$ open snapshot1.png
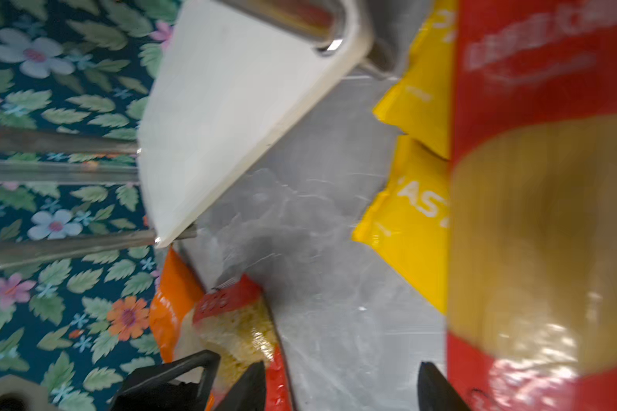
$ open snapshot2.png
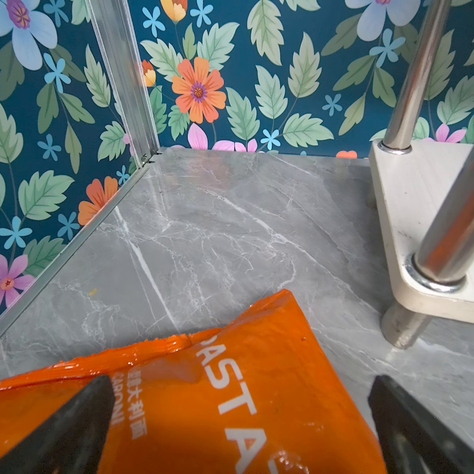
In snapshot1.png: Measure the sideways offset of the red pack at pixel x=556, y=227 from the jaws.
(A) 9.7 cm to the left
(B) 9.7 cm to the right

B

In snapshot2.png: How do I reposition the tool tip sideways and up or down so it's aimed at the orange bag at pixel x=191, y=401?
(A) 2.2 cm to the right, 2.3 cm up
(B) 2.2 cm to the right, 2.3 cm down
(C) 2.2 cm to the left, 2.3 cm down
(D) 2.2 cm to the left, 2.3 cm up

C

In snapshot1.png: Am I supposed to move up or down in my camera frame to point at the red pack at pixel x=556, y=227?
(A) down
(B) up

B

